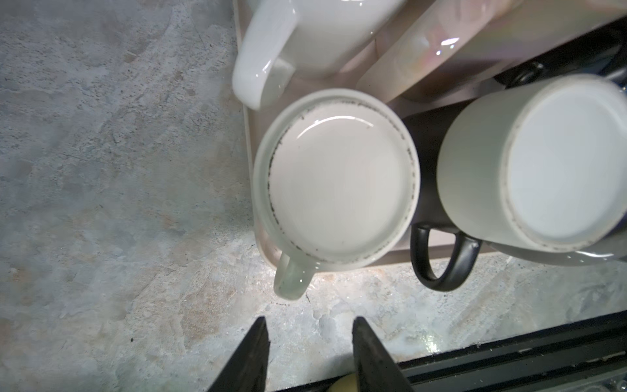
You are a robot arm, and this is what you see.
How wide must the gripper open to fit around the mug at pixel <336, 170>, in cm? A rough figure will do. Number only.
8
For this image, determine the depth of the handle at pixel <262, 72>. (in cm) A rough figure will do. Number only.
10
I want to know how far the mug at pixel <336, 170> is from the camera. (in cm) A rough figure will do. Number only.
11
